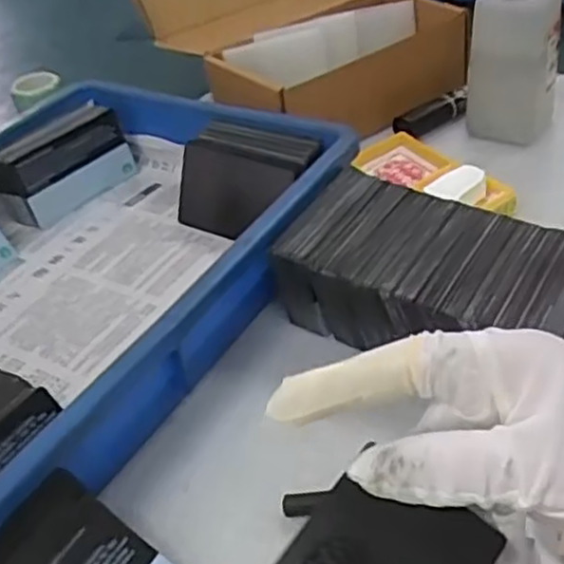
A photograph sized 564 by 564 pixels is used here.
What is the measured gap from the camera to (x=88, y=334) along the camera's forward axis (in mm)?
423

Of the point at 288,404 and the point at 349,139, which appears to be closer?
the point at 288,404

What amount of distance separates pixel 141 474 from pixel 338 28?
0.39 metres

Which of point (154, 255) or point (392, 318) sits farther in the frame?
point (154, 255)

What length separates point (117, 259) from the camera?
1.545ft

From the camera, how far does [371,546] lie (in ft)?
0.76

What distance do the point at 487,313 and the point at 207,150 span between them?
0.733ft

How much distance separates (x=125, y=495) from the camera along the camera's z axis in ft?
1.11

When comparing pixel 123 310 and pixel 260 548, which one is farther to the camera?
pixel 123 310

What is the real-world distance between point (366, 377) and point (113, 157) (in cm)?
35.3

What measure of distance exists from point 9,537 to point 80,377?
12.5 centimetres

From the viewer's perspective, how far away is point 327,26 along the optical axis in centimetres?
57.9

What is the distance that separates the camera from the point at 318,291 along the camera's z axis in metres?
0.38

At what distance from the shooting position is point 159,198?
52.0cm

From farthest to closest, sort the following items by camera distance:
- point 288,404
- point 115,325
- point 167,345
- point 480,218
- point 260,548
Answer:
point 115,325, point 480,218, point 167,345, point 260,548, point 288,404

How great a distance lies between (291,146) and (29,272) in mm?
185

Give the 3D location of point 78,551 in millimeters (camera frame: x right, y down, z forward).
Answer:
(-79, 104, 292)

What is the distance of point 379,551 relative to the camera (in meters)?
0.23

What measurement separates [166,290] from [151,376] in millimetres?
103

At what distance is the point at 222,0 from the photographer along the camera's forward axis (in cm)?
62.0

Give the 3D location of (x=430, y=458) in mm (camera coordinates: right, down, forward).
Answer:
(47, 55, 230)

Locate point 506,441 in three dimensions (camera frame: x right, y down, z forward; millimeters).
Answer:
(68, 49, 221)

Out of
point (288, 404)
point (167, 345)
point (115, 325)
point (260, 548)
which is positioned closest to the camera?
point (288, 404)
